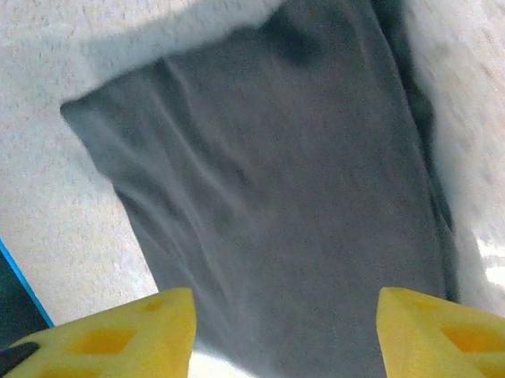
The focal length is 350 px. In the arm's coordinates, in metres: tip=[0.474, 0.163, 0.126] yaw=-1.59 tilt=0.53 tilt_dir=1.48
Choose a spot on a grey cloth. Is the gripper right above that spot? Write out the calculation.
Grey cloth: at (259, 155)
Where the gripper would land: (380, 180)
Gap right in the picture ≈ -0.062 m
Gap up in the picture ≈ 0.003 m
Picture right, in the arm's axes = (cos(yaw), sin(yaw)) = (cos(-1.59), sin(-1.59)) = (-0.019, -1.000)
Picture up, in the arm's axes = (-sin(yaw), cos(yaw)) = (1.000, -0.019)
Move = gap right * picture right + gap up * picture up = -0.062 * (-0.019, -1.000) + 0.003 * (1.000, -0.019) = (0.004, 0.062) m
Goal = tip + move = (0.474, 0.163) + (0.004, 0.062) = (0.478, 0.225) m
Length of the move = sqrt(0.004^2 + 0.062^2) = 0.062 m
Lined up (within 0.02 m)? 0.062 >= 0.02, so no
